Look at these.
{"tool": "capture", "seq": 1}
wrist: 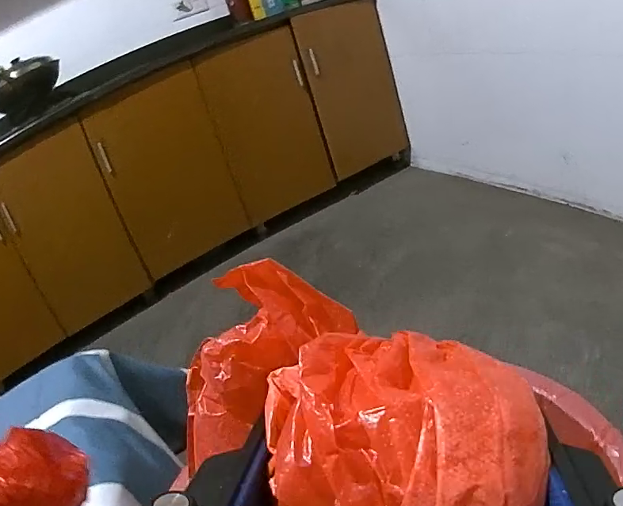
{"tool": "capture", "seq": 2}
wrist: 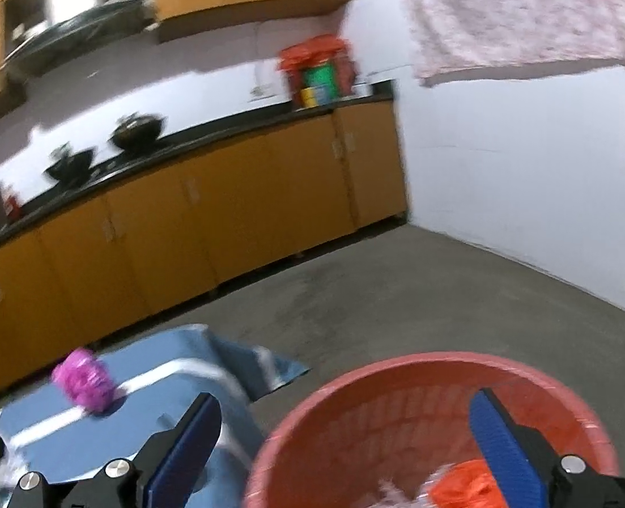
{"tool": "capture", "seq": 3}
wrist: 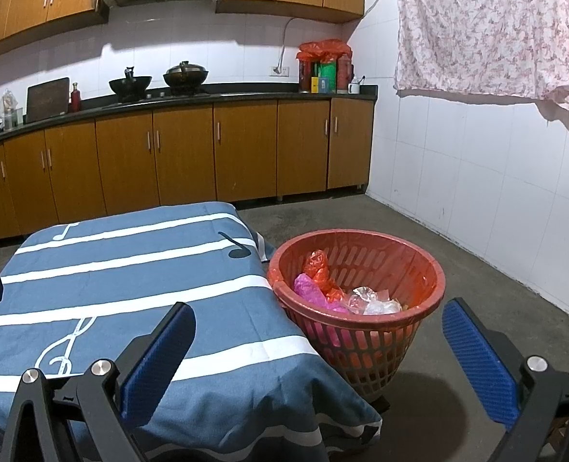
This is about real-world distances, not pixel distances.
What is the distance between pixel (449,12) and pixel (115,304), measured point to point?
1.9 m
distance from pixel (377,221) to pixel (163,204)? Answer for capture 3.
1.4 m
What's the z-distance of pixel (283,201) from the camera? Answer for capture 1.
1.9 m
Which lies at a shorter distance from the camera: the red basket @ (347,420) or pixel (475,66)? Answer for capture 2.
the red basket @ (347,420)
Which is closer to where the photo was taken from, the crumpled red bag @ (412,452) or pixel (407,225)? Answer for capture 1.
the crumpled red bag @ (412,452)
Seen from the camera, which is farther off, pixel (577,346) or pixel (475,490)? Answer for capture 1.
pixel (577,346)
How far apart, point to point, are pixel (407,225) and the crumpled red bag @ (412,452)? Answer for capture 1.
1.6 m
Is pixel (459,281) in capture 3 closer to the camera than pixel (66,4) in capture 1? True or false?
true
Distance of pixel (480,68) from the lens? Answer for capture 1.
1.4 m
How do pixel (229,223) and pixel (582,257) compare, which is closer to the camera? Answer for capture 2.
pixel (582,257)
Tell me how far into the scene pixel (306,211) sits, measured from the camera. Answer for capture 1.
2.0 m
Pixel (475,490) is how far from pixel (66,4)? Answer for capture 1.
2.3 m
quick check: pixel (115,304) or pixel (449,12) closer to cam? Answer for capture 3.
pixel (115,304)
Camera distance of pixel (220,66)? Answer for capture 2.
1.9 m
